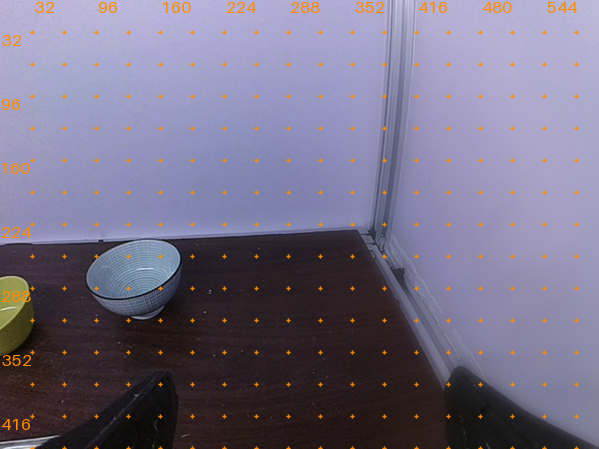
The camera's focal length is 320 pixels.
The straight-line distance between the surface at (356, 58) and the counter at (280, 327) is 37 cm.
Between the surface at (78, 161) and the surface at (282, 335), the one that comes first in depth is the surface at (282, 335).
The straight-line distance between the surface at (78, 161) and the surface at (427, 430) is 57 cm.
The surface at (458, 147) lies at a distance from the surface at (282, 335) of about 28 cm.
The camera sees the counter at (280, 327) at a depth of 32 cm.
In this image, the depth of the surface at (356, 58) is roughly 41 cm.
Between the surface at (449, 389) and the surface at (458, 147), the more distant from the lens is the surface at (458, 147).
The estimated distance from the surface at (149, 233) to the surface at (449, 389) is 50 cm.
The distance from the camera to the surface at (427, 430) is 21 cm.
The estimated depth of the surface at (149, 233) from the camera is 49 cm.
